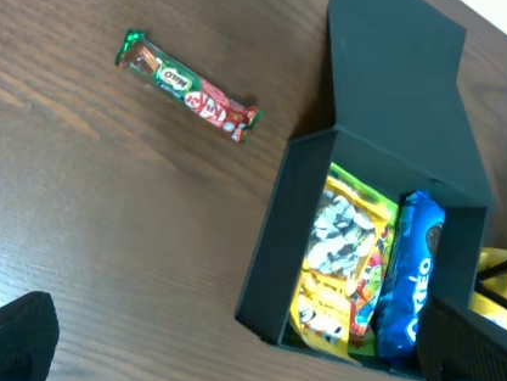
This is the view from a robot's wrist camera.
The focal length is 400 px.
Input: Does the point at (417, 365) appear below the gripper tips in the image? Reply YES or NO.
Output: YES.
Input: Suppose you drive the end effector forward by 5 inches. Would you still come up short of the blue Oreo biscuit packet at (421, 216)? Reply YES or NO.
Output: YES
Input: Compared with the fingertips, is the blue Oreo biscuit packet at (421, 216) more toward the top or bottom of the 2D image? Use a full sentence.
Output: The blue Oreo biscuit packet at (421, 216) is closer to the top edge than the fingertips.
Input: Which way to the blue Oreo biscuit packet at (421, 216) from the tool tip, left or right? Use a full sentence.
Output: Aligning the TCP with the blue Oreo biscuit packet at (421, 216) requires a shift to the right.
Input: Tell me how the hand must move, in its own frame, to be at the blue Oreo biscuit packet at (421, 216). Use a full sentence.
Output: In the gripper's frame, the offset from the fingertips to the blue Oreo biscuit packet at (421, 216) is 7.7 inches right, 5.8 inches down and 11.0 inches forward.
